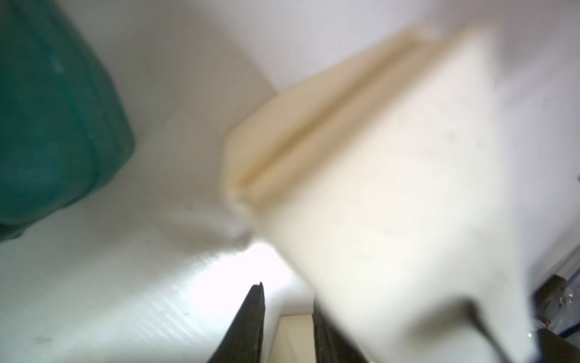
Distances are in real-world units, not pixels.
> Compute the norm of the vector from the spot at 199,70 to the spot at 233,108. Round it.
0.02 metres
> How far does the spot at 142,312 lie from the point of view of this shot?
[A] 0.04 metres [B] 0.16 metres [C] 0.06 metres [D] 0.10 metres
D
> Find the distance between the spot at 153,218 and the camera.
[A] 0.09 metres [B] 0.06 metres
A
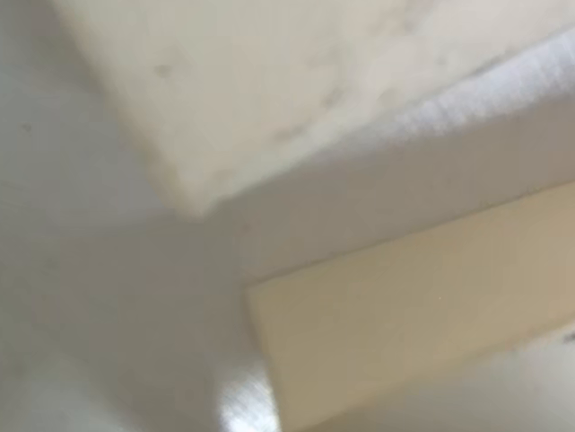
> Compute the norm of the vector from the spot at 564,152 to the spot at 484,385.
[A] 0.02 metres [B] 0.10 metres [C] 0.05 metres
C
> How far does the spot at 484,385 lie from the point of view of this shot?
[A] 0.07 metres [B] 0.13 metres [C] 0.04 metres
A
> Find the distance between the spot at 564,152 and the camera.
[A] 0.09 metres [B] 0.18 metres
A
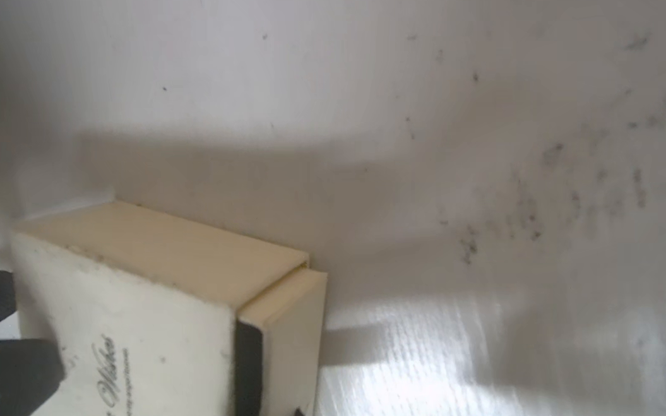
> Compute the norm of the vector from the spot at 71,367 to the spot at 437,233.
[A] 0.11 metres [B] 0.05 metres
A
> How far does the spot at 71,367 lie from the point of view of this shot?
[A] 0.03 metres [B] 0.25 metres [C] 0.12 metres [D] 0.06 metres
C
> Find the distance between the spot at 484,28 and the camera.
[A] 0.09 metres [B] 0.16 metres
A
